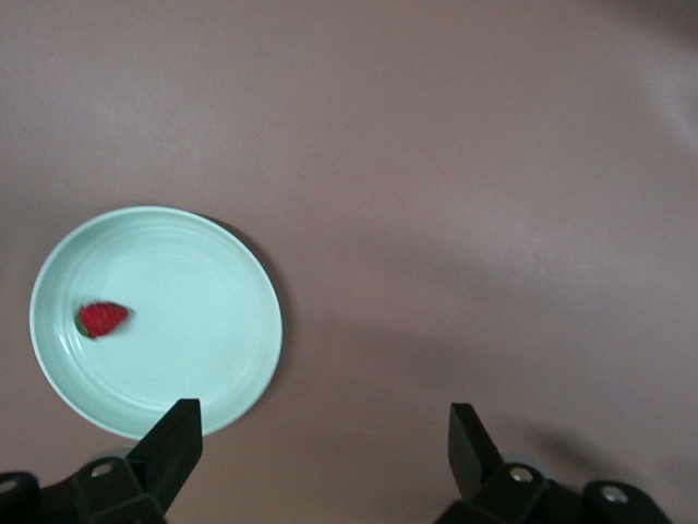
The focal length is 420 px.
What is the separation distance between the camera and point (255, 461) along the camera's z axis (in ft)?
1.302

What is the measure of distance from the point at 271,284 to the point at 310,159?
109 millimetres

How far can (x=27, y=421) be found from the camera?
37.3cm

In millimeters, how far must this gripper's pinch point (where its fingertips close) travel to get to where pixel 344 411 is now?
243

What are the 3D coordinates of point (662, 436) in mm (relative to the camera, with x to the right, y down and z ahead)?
(321, 175, 434)

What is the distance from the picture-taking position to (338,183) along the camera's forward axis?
0.362m

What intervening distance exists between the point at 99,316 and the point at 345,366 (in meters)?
0.210

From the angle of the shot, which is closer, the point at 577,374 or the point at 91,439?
the point at 91,439

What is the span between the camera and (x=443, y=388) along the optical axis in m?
0.402

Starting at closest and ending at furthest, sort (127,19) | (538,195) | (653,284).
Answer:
1. (127,19)
2. (538,195)
3. (653,284)

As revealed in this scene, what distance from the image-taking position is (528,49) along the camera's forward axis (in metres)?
0.357

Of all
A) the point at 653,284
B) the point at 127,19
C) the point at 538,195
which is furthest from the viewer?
the point at 653,284

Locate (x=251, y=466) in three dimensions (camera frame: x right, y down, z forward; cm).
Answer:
(-9.5, 18.9, 39.7)

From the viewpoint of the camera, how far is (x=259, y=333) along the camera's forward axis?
14.35 inches

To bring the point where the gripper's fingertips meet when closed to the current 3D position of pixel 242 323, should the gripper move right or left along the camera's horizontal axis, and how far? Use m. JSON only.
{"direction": "left", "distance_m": 0.085}

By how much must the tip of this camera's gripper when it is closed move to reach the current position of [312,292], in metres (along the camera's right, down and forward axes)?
(-0.025, -0.040, 0.211)

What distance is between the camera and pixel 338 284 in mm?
376

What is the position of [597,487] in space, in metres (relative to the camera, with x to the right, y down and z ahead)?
(0.058, 0.052, 0.099)

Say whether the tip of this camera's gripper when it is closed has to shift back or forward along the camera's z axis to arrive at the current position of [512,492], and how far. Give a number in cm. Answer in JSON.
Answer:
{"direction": "back", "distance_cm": 6.7}

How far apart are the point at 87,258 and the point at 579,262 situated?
1.417ft

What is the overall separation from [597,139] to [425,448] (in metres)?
0.328

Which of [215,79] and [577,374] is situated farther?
[577,374]

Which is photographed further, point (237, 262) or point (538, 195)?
point (538, 195)

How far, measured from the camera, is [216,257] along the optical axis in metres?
0.355

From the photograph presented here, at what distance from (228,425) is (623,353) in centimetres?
38.1

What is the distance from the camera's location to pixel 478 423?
13.4 centimetres

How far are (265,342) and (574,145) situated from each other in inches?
12.70
